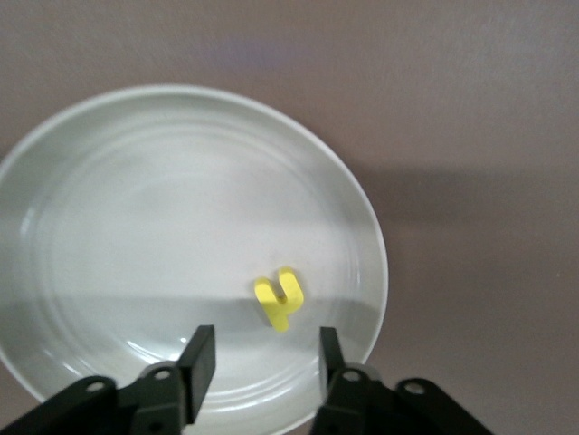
Q1. Judging from the image, how far is the surface at x=251, y=162 from the beige plate near x=108, y=200?
A) 75 millimetres
B) 138 millimetres
A1. A) 75 millimetres

Q2. From the camera, how far is the beige plate near x=108, y=200?
A) 176 millimetres
B) 846 millimetres
C) 386 millimetres
A2. A) 176 millimetres

Q3. Would the surface at x=5, y=163 be farther from the viewpoint than the surface at x=416, y=413?
A) Yes
B) No
A3. A) Yes

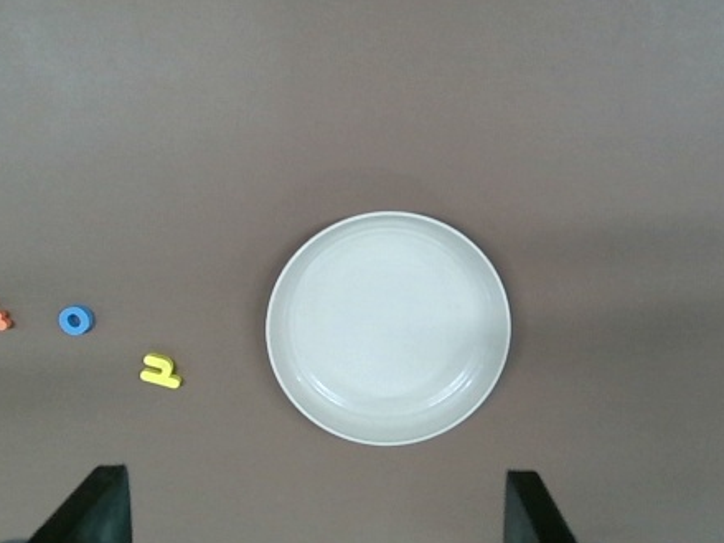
Q4. Judging from the image, how far is the surface at x=477, y=347 from the beige plate near x=391, y=329?
A) 28 millimetres
B) 73 millimetres
C) 18 millimetres
D) 46 millimetres
A4. B) 73 millimetres

Q5. From the camera, how far is the beige plate near x=391, y=329?
A) 264 millimetres
B) 377 millimetres
C) 540 millimetres
D) 185 millimetres
A5. C) 540 millimetres

